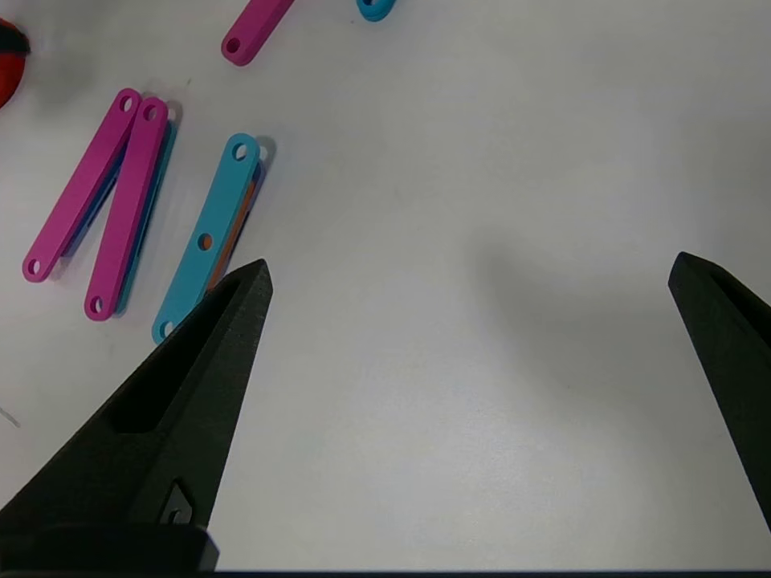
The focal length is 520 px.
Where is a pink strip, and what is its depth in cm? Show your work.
Location: (153, 117)
Edge pixels: (96, 320), (157, 98)
Apparent size = √((157 - 96)² + (320 - 98)²) = 230 px
True size ≈ 12.9 cm
Distance = focal length × true size / apparent size = 520 × 12.9 / 230 = 29.2 cm
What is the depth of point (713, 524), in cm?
19.5
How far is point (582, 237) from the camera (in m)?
0.22
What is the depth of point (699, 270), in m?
0.11
